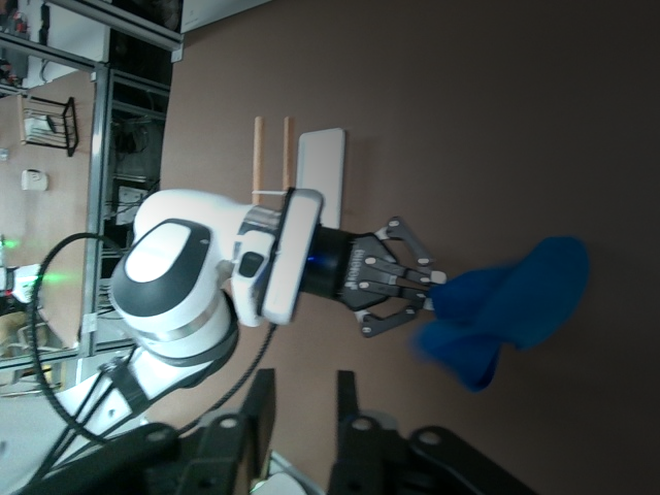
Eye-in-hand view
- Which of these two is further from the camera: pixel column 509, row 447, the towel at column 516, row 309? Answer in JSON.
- {"estimate": "pixel column 509, row 447"}
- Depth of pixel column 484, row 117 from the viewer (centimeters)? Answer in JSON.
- {"estimate_cm": 54.6}
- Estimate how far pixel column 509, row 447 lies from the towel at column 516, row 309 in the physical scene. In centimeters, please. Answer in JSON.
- {"estimate_cm": 24.3}
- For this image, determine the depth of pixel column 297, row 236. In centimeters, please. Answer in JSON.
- {"estimate_cm": 35.2}
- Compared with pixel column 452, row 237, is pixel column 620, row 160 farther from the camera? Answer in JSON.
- {"estimate": false}
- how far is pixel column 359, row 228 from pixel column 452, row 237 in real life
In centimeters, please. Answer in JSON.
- {"estimate_cm": 17.1}
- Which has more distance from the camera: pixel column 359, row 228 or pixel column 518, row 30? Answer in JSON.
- {"estimate": "pixel column 359, row 228"}
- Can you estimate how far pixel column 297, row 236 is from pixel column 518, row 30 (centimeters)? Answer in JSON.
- {"estimate_cm": 42.1}
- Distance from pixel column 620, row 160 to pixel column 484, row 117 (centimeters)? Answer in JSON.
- {"estimate_cm": 17.4}
